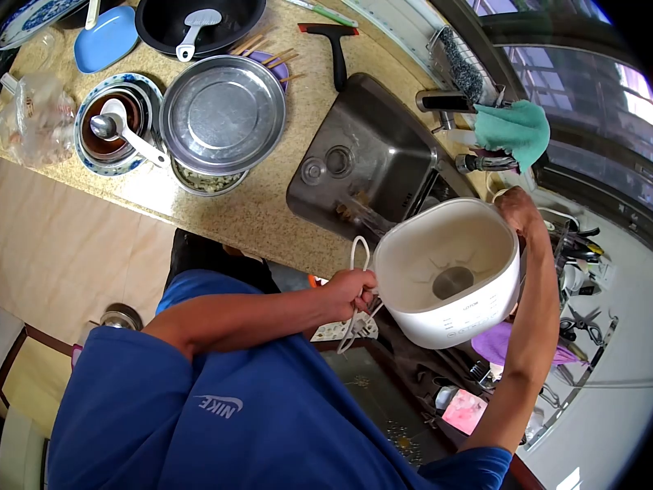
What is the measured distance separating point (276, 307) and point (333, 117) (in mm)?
617

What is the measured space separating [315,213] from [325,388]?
0.578 m

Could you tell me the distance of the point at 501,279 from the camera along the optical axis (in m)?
0.299

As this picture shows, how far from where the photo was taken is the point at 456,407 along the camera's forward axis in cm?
62.4

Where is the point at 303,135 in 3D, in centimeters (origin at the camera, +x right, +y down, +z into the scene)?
(-4.2, -22.4, 48.0)

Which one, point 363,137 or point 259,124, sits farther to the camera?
point 363,137

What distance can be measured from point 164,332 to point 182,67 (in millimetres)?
458

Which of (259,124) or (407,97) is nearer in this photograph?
(259,124)

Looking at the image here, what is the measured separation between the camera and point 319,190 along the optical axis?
0.766m

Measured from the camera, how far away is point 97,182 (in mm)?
329

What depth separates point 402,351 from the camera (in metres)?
0.835

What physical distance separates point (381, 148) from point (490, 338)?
70.8 centimetres

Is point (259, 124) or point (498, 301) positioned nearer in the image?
point (498, 301)

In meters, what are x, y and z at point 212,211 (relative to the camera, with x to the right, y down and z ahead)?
(-0.225, -0.069, 0.462)

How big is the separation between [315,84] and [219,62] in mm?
209

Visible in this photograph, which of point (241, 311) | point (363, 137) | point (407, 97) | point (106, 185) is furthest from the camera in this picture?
point (363, 137)

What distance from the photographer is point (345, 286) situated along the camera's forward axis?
1.239 feet

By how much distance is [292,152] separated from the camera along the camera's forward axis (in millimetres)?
484

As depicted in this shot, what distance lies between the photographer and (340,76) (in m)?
0.443

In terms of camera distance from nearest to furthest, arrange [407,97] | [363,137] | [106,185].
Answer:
[106,185] < [407,97] < [363,137]

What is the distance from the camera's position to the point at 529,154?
0.267 meters

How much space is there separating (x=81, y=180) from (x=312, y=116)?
502mm

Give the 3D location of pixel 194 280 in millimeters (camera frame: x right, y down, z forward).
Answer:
(-261, 70, 450)
